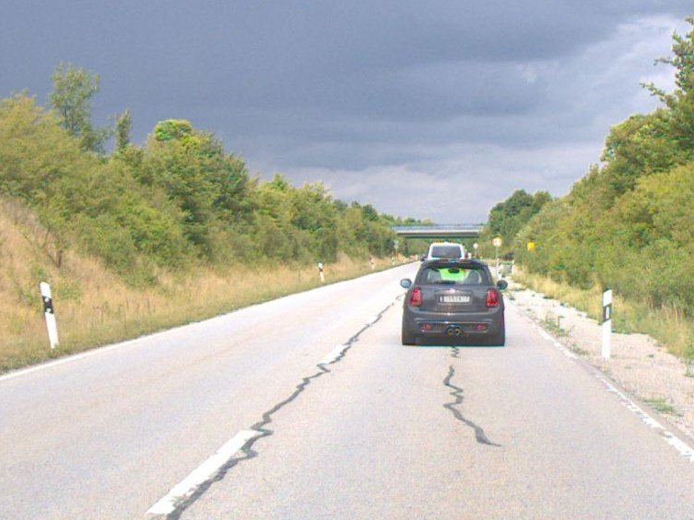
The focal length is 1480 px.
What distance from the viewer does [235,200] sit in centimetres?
7920

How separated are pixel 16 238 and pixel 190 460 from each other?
31.1 metres

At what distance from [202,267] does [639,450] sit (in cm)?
5103

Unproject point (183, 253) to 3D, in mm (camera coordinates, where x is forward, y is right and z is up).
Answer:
(56603, -6118, 262)

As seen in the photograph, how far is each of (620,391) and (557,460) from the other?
5878 millimetres

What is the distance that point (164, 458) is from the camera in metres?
11.3

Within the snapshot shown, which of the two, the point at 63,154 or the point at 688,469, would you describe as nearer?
the point at 688,469

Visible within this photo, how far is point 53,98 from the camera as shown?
52.3 meters

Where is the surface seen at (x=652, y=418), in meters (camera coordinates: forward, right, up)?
(13.73, 2.86, -1.42)

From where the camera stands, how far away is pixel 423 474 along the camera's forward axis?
10.3 meters

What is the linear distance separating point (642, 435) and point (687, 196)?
105ft

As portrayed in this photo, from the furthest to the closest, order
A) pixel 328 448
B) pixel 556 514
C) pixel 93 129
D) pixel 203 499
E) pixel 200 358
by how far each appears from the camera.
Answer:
pixel 93 129
pixel 200 358
pixel 328 448
pixel 203 499
pixel 556 514

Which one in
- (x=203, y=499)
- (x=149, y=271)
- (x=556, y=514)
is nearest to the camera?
(x=556, y=514)

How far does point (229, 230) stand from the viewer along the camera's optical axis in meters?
77.8

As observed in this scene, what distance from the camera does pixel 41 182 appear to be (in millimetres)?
47803

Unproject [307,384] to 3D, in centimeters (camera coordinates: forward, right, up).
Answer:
(1756, -46, -139)

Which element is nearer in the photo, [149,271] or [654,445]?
[654,445]

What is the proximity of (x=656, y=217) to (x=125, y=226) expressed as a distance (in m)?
19.2

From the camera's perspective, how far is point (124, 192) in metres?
59.2

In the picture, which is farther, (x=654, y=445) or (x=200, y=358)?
(x=200, y=358)

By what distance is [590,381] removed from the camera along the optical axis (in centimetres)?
1786

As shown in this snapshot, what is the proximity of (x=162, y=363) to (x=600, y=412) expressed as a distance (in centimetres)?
784

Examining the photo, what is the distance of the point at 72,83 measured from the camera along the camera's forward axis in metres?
53.0
